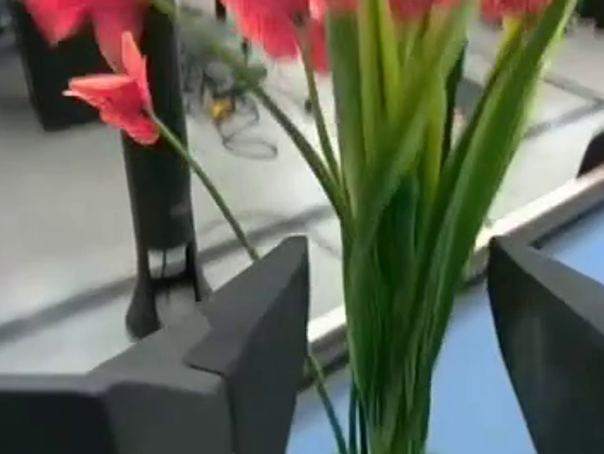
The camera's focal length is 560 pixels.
<question>Work out how the tool tip must move in its own frame to touch the stems at (396, 192).</question>
<answer>Left: 0.001 m; up: 0.013 m; forward: 0.003 m</answer>
